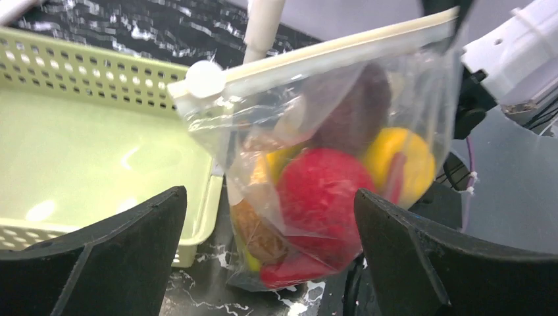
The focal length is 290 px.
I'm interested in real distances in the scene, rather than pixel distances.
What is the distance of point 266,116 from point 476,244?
0.104m

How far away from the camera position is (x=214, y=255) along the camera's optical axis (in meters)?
0.293

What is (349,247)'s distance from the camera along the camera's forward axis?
188 mm

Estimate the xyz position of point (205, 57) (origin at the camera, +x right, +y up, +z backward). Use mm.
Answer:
(-122, 185, -508)

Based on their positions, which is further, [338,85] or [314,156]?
[314,156]

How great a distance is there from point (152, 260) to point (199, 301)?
17.9cm

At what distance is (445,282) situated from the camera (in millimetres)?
72

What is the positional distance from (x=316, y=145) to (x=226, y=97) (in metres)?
0.089

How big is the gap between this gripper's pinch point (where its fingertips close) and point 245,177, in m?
0.030

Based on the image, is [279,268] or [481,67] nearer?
[279,268]

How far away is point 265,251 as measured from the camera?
218mm

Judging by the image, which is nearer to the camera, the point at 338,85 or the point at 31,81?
the point at 338,85

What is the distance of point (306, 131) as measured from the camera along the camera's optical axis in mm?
169

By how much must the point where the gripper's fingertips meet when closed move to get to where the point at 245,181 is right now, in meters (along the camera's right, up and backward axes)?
(-0.015, 0.005, -0.026)

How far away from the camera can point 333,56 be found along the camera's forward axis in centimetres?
14.1

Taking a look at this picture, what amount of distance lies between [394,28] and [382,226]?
100mm

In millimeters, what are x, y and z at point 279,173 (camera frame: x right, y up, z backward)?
(4, -8, -189)

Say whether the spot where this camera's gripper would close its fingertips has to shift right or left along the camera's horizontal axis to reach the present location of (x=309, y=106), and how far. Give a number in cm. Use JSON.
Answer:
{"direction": "right", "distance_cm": 2.2}

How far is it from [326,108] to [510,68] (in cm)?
29.2

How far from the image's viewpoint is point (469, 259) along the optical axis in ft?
0.208

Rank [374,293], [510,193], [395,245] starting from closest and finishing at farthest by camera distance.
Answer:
[395,245], [374,293], [510,193]

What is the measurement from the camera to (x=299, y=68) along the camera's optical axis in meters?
0.138

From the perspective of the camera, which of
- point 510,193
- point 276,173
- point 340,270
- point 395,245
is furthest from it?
point 510,193

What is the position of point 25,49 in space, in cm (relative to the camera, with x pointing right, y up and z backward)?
(-27.7, 12.5, -31.3)

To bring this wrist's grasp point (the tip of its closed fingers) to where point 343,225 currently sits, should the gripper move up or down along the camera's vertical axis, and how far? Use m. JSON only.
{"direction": "down", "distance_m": 0.023}

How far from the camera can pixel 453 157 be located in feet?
1.569

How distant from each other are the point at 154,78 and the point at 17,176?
0.177 meters
